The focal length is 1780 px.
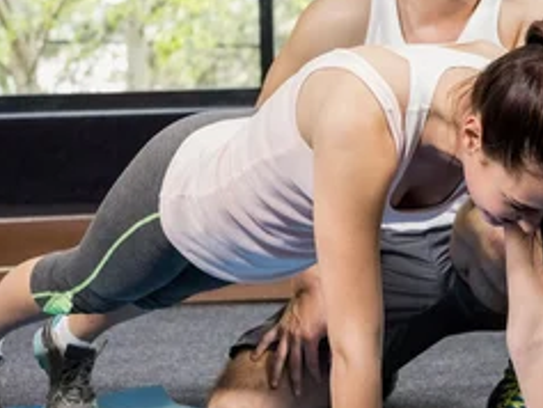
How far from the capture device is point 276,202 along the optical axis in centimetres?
245

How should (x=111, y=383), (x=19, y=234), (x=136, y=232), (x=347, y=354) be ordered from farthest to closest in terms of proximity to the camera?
1. (x=19, y=234)
2. (x=111, y=383)
3. (x=136, y=232)
4. (x=347, y=354)

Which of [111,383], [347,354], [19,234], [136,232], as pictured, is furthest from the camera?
[19,234]

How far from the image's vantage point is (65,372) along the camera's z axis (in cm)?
327

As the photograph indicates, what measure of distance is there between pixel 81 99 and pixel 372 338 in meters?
5.30

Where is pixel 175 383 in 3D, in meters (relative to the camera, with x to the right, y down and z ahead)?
(-0.21, 0.39, 3.86)

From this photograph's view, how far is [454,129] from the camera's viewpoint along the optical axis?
225cm

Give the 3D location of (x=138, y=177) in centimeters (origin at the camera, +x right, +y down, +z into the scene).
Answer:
(-21, -4, 277)

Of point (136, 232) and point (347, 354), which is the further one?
point (136, 232)

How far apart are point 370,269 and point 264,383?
88cm

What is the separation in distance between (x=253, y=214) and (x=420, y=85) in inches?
13.9

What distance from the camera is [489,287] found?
9.60ft

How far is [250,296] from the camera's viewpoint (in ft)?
17.2

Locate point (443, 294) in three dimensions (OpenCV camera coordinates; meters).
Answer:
(0.29, 0.15, 3.01)

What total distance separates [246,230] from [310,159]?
0.24 metres

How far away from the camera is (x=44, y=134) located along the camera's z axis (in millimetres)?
6675

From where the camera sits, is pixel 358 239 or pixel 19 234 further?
pixel 19 234

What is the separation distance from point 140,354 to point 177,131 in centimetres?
157

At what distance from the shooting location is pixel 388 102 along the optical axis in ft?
7.27

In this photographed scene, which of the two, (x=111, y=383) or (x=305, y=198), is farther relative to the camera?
(x=111, y=383)

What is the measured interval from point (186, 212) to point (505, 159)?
26.5 inches

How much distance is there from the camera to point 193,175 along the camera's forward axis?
8.65 feet

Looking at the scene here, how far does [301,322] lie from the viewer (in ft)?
9.63
